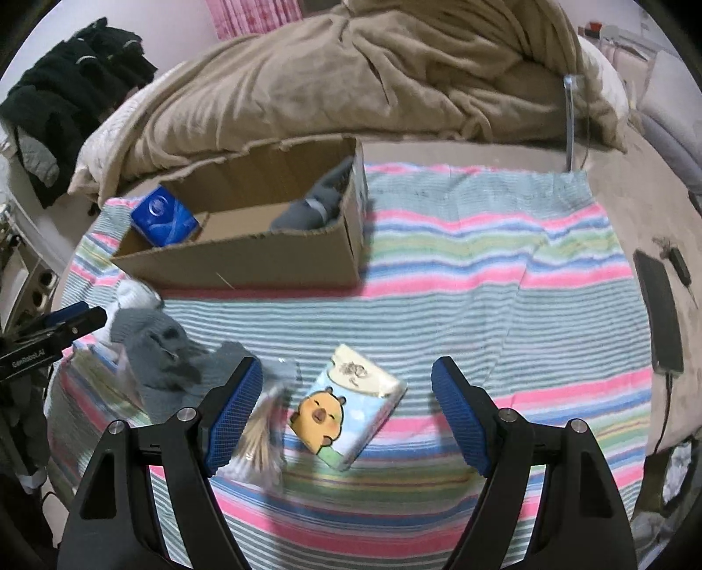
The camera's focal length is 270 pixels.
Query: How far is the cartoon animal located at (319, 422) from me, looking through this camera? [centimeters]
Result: approx. 13.7cm
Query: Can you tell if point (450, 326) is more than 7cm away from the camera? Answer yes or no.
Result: yes
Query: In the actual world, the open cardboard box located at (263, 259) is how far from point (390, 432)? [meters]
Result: approx. 0.137m
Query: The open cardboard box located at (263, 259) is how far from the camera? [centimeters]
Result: approx. 17.5cm
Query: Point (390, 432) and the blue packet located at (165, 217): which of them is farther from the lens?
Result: the blue packet located at (165, 217)
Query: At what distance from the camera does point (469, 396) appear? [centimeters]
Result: approx. 8.2cm
